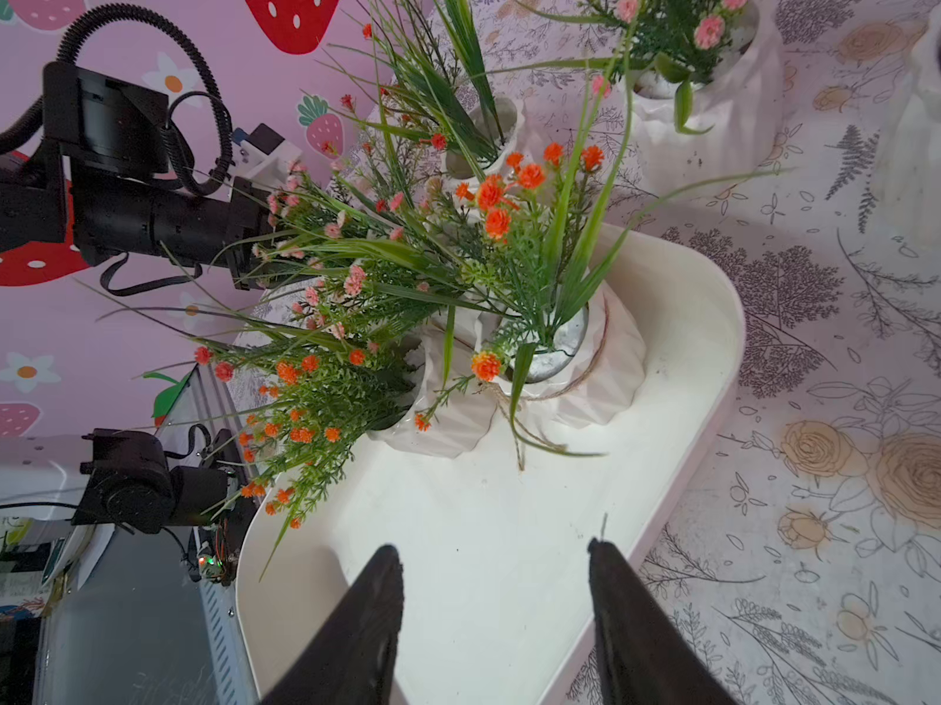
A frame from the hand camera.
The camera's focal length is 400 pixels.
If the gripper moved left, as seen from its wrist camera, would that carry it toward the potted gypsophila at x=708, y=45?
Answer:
no
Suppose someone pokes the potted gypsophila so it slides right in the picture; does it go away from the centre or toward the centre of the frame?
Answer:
away from the centre
